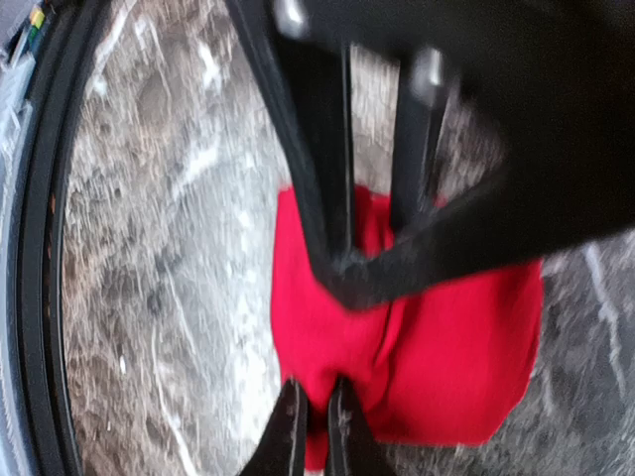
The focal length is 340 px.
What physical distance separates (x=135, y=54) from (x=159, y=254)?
91 millimetres

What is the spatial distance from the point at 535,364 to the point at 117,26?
0.225 meters

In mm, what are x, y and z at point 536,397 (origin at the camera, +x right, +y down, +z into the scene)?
(77, 53, 88)

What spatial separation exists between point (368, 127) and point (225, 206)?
5.3 cm

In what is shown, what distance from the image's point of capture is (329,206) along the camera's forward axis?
62 millimetres

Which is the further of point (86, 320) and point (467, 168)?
point (86, 320)

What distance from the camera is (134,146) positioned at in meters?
0.120

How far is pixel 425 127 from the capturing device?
77 mm

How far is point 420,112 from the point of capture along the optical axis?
2.95 inches

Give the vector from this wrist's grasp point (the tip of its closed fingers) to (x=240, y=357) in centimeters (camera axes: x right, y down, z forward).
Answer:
(-2.4, 1.0, 2.8)

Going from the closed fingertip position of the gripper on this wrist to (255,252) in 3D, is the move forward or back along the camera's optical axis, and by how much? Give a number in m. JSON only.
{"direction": "forward", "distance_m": 0.028}

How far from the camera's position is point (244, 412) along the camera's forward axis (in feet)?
0.353

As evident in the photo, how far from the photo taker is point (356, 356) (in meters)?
0.071

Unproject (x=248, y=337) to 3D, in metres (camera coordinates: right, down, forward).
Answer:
(-0.019, 0.033, 0.108)

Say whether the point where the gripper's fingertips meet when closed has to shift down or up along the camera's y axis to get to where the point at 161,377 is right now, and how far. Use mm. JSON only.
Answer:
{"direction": "down", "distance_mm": 23}

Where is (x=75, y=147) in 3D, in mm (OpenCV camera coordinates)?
(-106, -42, 128)

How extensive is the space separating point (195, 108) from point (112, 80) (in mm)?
53

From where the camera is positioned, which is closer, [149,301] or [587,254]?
[587,254]

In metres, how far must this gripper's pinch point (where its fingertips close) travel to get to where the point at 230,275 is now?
0.043

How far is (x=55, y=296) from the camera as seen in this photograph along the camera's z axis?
0.128m

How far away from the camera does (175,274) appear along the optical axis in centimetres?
11.4

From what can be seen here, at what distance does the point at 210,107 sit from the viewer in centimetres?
11.3

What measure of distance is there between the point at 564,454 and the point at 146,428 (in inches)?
6.53
